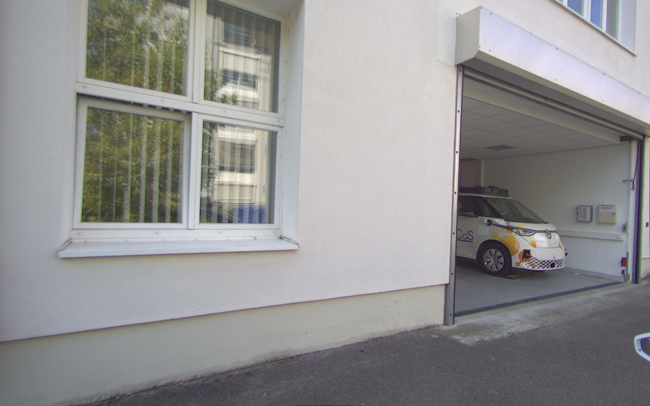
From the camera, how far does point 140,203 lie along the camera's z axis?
292cm

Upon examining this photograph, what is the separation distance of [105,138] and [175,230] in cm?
545

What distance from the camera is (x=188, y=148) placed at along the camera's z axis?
304 cm

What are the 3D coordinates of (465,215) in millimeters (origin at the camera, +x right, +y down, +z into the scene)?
(3431, 226, 8276)

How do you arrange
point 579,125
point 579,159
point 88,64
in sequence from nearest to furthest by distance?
point 88,64
point 579,125
point 579,159

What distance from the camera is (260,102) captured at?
11.2 ft

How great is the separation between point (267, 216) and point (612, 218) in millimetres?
8460

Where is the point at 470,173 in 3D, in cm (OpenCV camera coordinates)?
(473, -102, 1105)

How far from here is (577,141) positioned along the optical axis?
8080 millimetres

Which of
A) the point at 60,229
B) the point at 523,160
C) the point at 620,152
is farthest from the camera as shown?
the point at 523,160

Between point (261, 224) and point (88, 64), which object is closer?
point (88, 64)

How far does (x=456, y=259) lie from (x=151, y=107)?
26.2 feet

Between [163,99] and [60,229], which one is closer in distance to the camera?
[60,229]

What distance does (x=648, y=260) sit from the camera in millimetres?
8195

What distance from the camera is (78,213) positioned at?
2670 mm

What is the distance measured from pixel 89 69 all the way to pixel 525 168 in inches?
401

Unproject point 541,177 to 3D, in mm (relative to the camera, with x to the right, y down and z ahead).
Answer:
(5873, -737, 9132)

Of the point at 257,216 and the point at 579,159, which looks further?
the point at 579,159

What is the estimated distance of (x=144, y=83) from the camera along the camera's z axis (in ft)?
9.26

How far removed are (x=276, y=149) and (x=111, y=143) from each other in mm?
5525

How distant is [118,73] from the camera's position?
2.74 meters

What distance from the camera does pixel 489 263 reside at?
7641 millimetres

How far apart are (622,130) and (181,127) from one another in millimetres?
8696
